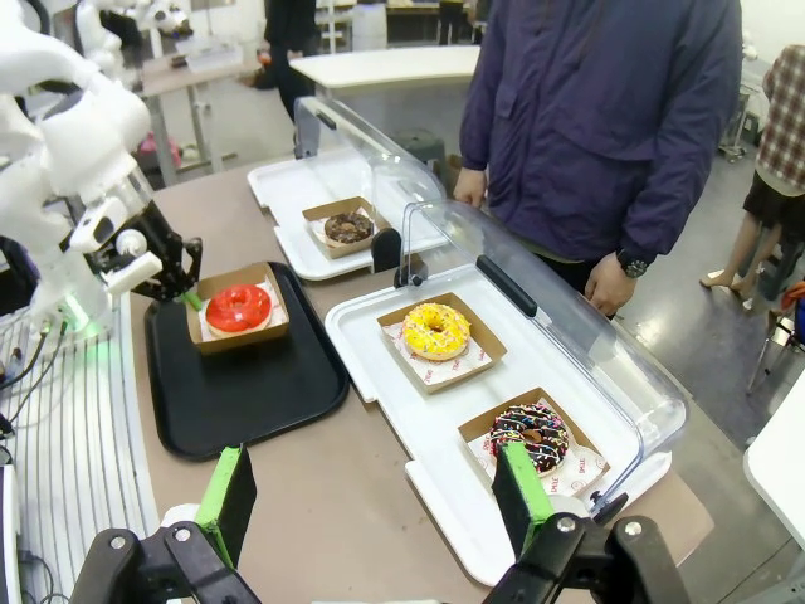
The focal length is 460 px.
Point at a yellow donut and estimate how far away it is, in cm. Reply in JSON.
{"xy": [434, 327], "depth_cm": 63.9}
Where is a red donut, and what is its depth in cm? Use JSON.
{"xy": [239, 308], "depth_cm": 60.1}
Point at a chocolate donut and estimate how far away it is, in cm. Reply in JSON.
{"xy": [535, 427], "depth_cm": 50.2}
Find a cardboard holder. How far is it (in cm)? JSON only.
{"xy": [482, 334], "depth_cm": 63.5}
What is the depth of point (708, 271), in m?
2.01
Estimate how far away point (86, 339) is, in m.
0.81
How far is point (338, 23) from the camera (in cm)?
275.6
